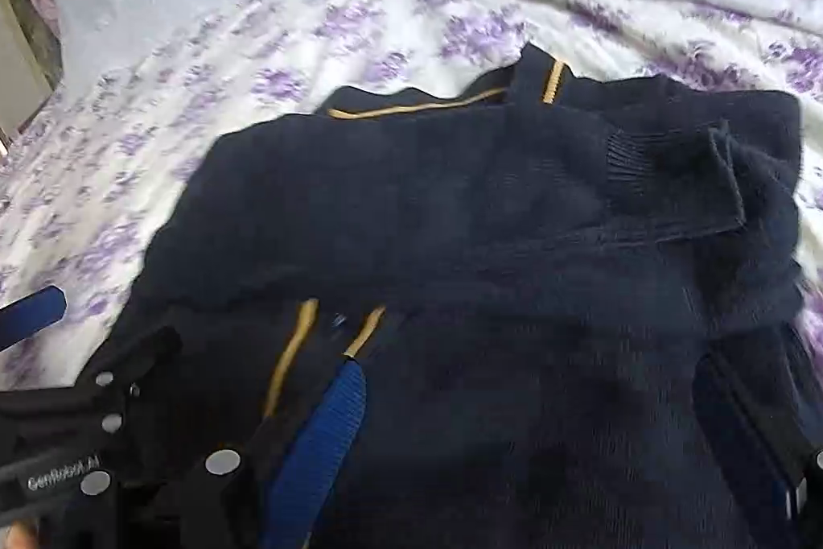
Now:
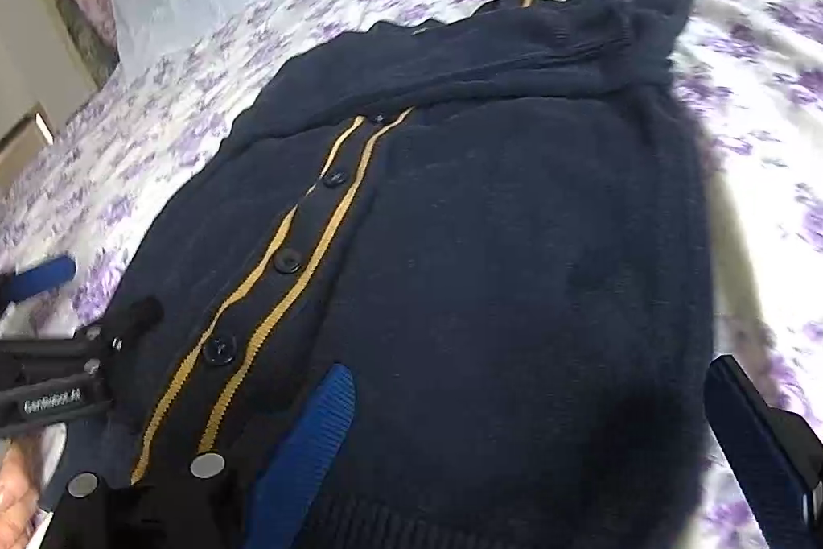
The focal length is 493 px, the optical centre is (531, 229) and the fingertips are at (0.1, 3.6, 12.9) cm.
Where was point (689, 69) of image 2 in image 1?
[820, 277]
